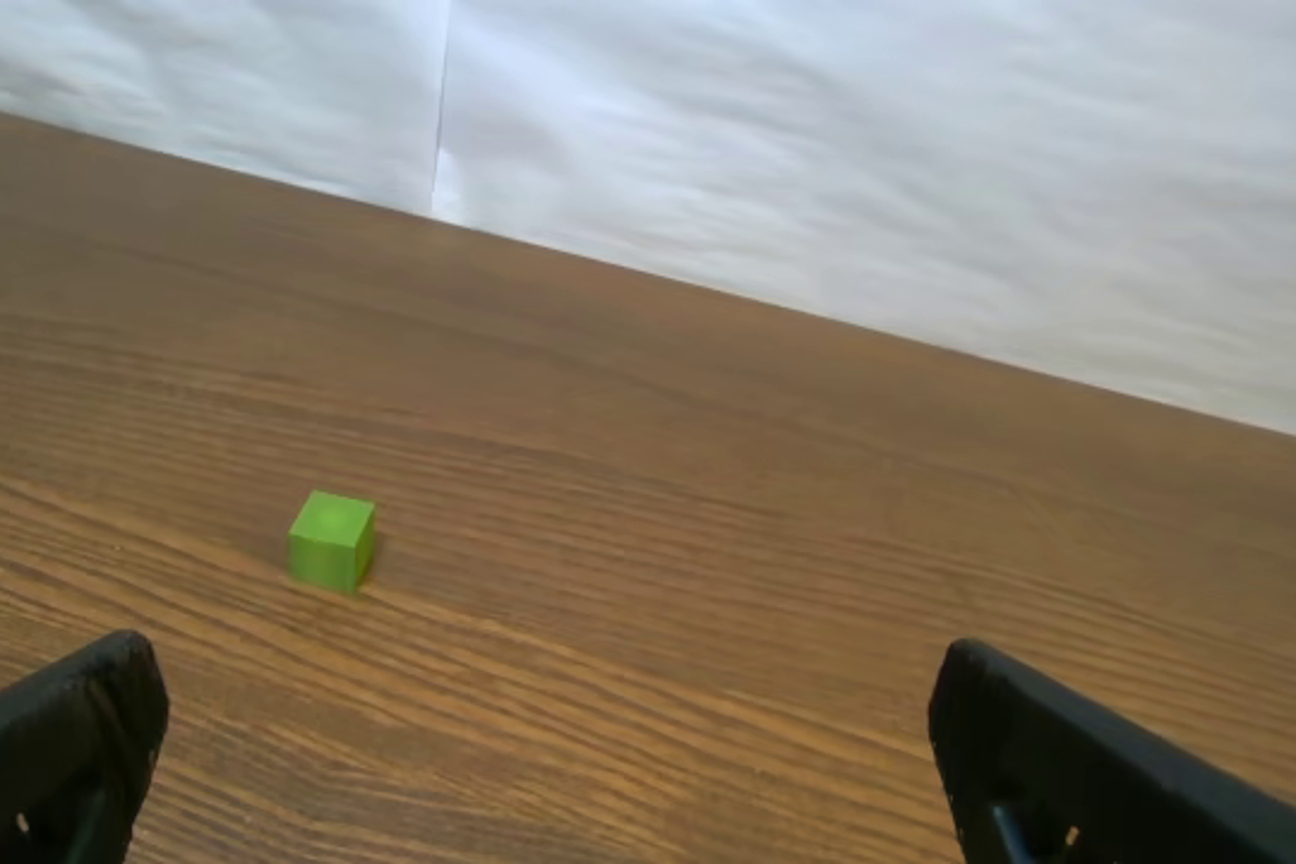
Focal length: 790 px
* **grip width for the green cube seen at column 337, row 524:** 3.2 cm
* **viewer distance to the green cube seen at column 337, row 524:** 31.3 cm
